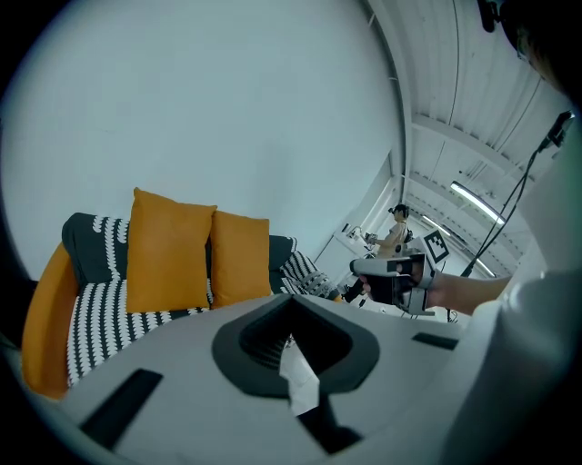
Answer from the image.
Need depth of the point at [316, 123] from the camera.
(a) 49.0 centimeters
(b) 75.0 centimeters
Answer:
b
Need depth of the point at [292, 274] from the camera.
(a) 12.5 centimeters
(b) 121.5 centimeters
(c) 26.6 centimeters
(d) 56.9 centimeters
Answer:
b
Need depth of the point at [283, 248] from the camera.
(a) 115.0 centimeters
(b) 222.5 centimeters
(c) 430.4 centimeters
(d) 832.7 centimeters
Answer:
a
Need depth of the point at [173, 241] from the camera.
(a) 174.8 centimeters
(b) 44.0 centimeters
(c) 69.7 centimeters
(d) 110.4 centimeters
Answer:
b
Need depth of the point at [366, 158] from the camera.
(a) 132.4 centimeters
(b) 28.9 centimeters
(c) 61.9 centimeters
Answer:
a
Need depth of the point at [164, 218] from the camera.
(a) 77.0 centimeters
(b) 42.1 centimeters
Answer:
b
